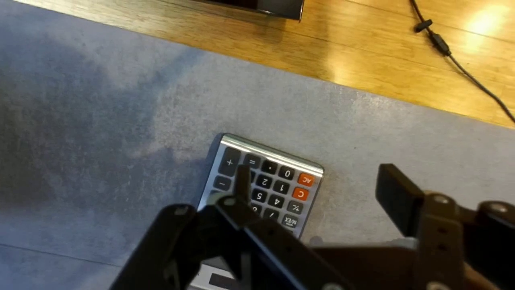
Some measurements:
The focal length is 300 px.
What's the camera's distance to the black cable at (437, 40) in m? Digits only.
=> 1.030
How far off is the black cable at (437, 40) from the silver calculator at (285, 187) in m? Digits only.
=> 1.046
